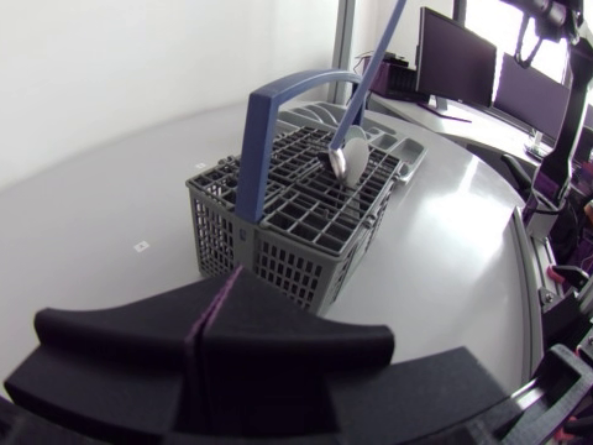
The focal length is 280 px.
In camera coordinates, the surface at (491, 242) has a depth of 42.9 centimetres.
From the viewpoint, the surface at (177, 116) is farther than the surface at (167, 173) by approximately 24.3 centimetres.
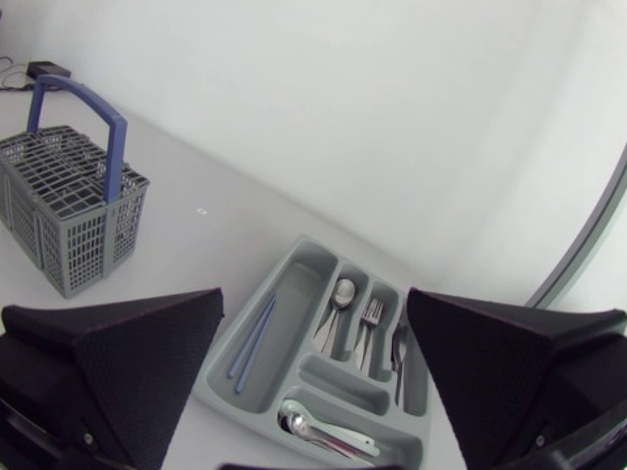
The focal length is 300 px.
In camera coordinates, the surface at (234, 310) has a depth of 39.6 centimetres.
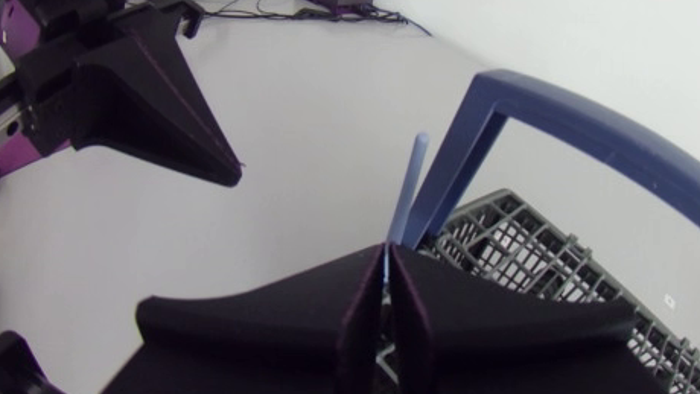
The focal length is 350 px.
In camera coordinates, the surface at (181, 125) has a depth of 11.9 centimetres.
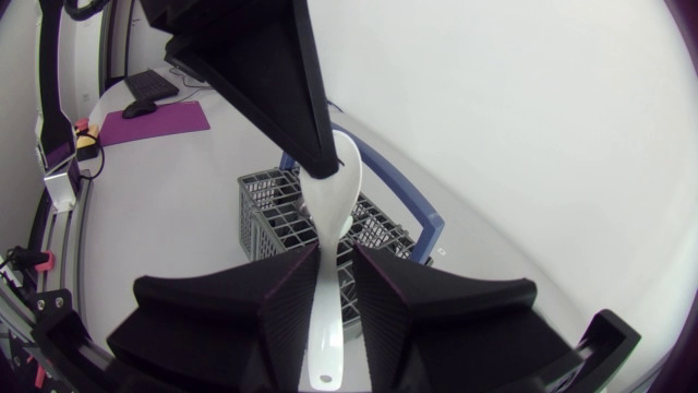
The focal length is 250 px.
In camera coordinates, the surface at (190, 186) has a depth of 41.6 centimetres.
